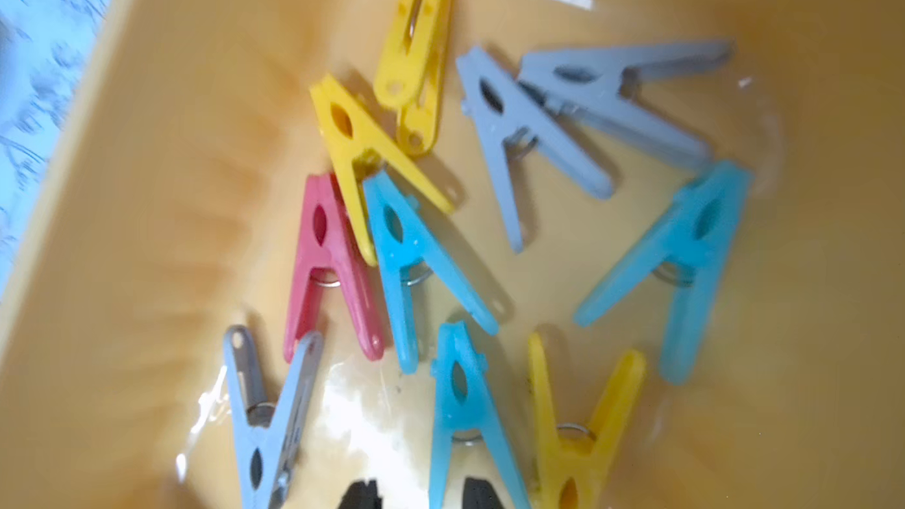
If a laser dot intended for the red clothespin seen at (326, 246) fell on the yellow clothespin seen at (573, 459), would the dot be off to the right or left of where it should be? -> right
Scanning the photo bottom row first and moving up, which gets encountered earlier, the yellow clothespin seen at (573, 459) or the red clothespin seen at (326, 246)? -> the yellow clothespin
